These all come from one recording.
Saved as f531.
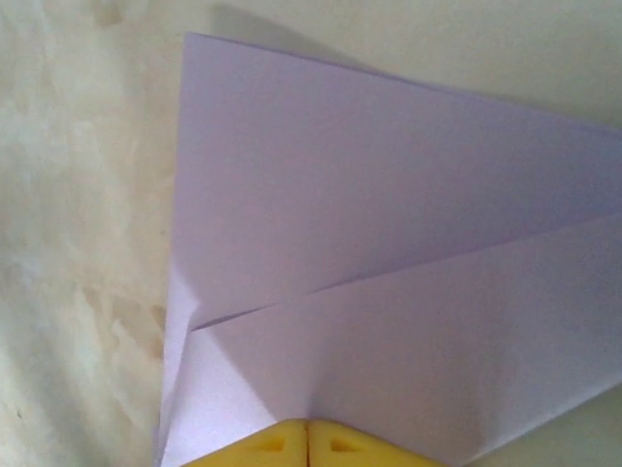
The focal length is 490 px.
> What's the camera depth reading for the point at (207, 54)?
3.6 in
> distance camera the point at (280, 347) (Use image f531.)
3.6 in
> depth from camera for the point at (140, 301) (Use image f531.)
4.9 in
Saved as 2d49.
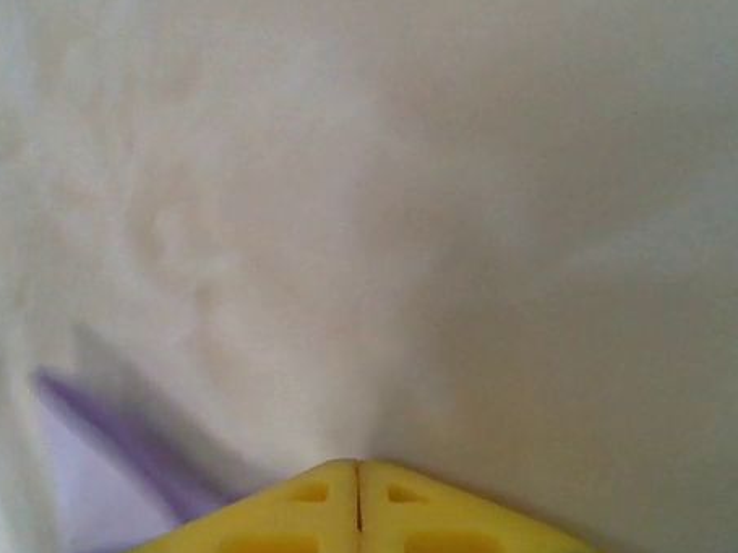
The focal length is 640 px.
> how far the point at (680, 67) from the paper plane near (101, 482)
6.0 in
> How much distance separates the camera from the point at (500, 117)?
2.7 in
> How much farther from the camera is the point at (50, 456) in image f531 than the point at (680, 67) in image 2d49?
5.4 in
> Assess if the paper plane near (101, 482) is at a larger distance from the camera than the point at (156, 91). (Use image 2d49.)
yes
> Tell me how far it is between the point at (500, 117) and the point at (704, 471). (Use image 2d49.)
1.6 in
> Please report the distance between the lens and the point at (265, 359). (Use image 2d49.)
4.3 in
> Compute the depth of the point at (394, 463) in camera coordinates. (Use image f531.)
2.8 in
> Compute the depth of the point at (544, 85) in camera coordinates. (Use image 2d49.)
2.6 in
